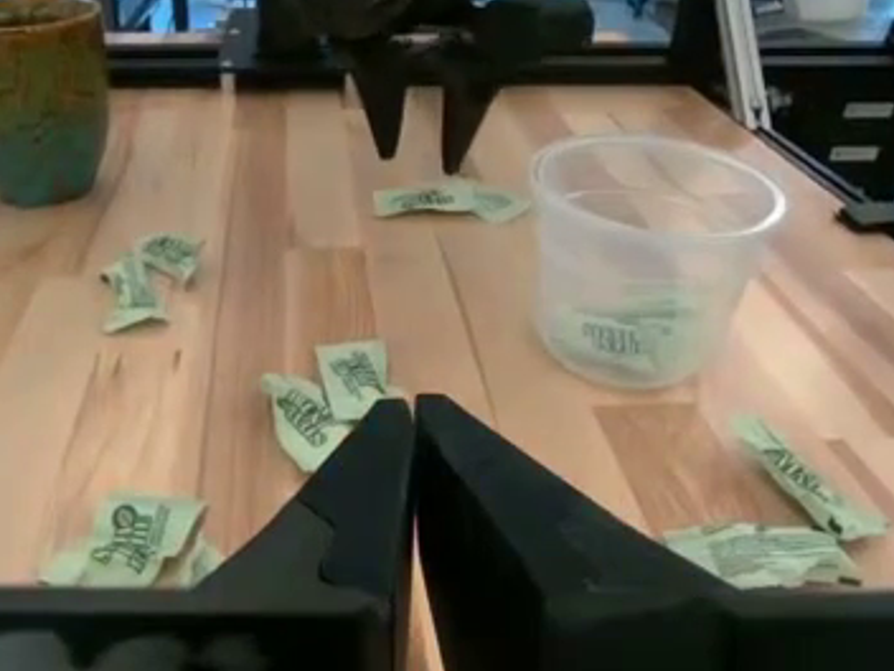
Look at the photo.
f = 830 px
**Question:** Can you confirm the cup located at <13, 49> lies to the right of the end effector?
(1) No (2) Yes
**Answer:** 1

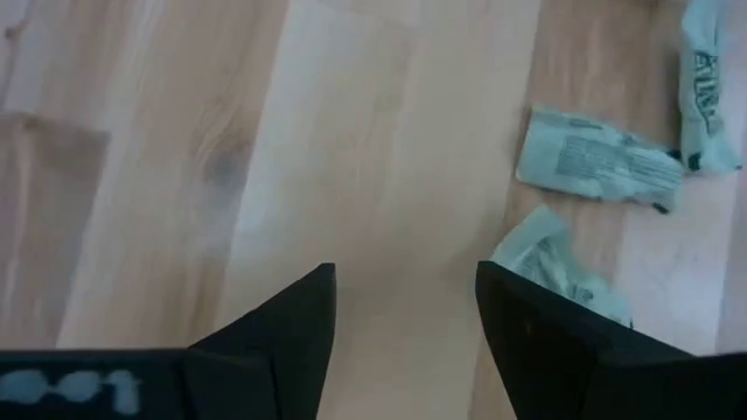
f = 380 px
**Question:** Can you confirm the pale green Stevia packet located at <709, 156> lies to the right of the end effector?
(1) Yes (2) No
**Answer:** 1

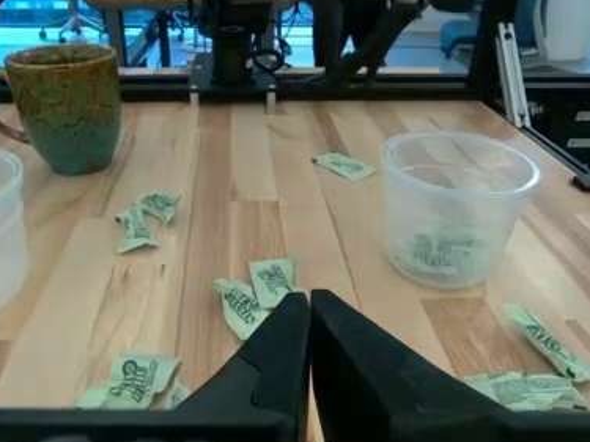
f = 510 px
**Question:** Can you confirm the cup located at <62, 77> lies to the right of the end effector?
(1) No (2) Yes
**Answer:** 1

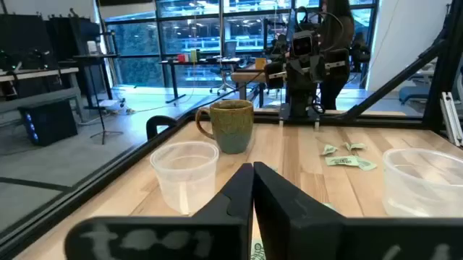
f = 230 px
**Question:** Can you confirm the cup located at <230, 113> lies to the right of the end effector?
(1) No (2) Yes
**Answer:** 1

